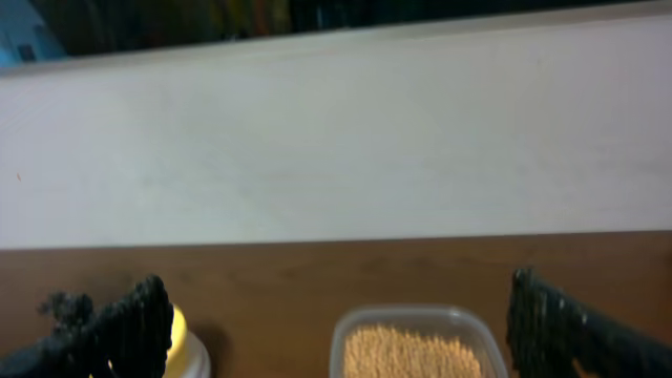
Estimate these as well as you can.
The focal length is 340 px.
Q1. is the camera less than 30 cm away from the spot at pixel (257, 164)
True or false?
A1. false

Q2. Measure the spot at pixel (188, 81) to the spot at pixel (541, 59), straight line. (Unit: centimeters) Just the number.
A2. 56.8

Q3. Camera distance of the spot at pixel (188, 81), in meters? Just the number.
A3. 0.579

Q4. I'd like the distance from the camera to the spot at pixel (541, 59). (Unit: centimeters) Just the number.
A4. 51.5

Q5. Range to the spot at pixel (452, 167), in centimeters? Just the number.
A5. 58.8

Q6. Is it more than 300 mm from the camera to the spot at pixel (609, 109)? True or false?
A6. true

